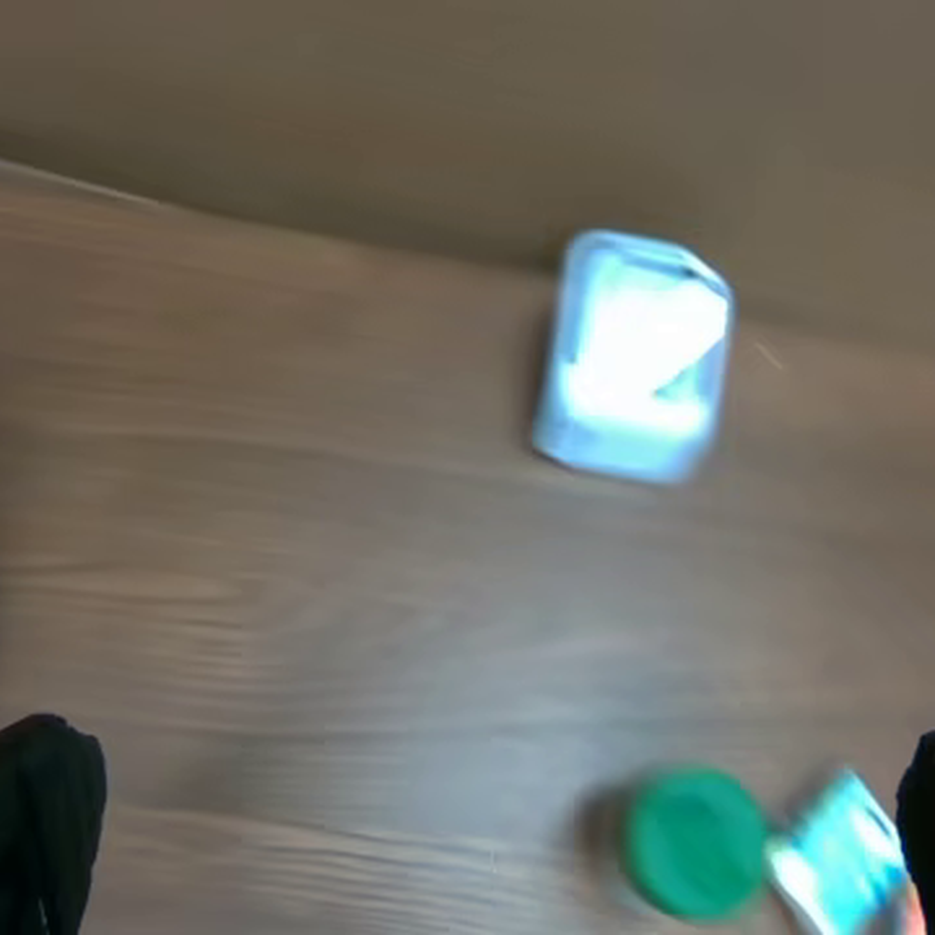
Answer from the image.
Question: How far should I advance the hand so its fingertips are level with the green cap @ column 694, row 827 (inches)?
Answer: 7.9

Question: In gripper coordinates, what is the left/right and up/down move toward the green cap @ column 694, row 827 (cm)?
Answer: 9.2 to the right, 24.2 down

